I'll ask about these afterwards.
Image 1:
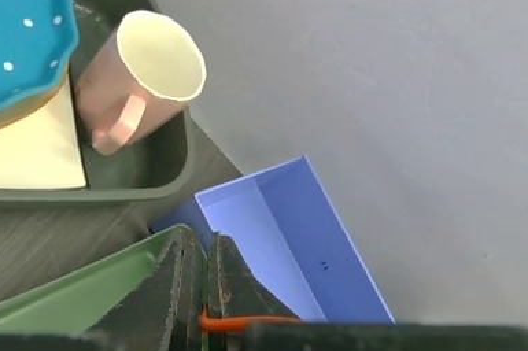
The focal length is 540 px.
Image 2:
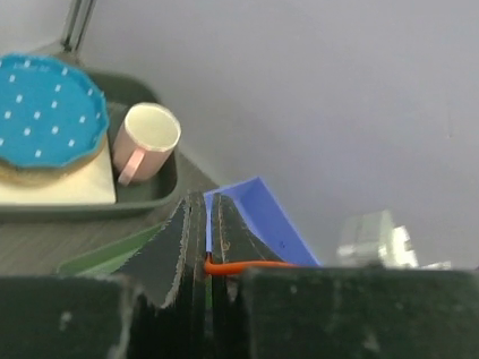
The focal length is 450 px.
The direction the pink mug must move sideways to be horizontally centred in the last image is right.
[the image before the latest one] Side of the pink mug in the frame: left.
